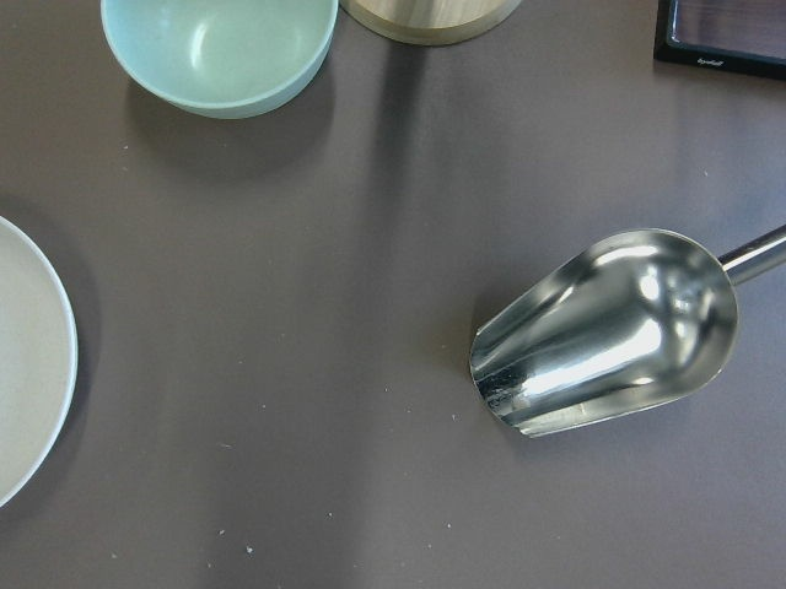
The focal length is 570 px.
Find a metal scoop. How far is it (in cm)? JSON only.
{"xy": [629, 328], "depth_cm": 32.1}
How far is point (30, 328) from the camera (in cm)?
34.7
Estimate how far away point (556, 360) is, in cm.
33.1
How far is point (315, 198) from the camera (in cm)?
36.1
